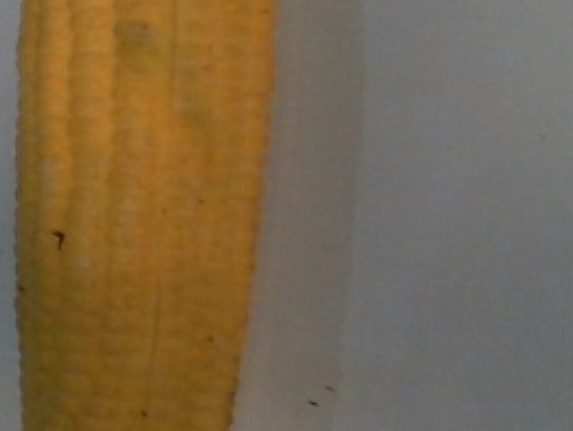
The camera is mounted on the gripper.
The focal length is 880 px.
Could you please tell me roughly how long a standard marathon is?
About 42.2 km
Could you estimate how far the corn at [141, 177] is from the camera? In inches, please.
6.0 in.
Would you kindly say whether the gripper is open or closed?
The gripper's jaws aren't visible in this photo, so I can't tell.
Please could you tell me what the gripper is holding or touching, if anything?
Can't tell; no gripper in view
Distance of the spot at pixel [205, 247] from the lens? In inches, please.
6.2 in.
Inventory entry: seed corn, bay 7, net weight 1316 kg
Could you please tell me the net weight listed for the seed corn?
1316 kg
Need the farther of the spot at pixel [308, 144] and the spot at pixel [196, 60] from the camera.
The spot at pixel [308, 144].
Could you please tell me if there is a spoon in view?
No, there isn't.
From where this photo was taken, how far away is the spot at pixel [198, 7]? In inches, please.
5.9 in.
